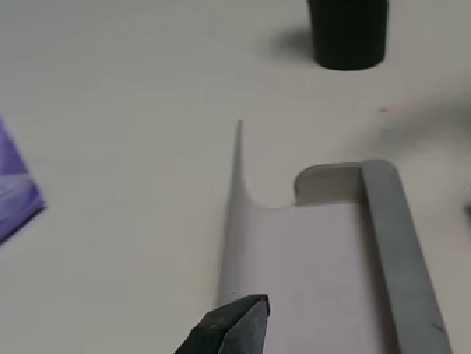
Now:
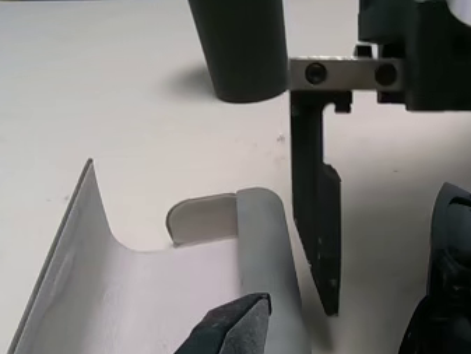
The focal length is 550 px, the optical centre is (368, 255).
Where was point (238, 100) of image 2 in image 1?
[337, 66]
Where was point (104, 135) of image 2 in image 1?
[214, 91]
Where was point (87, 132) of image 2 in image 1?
[197, 86]
